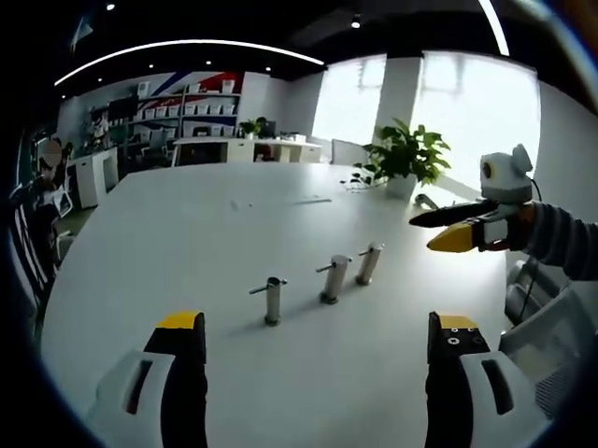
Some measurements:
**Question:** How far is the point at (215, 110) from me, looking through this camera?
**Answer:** Approximately 3.68 meters

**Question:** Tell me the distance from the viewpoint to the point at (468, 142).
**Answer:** Approximately 1.70 meters

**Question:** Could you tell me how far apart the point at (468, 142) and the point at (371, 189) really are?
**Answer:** Approximately 2.07 meters

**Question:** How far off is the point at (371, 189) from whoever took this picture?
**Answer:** Approximately 0.86 meters

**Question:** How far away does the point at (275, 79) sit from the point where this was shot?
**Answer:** Approximately 4.21 meters

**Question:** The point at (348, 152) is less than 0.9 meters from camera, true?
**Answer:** No

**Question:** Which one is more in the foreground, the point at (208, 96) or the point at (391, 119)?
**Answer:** The point at (391, 119)

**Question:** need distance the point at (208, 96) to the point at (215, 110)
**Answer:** Approximately 0.46 meters

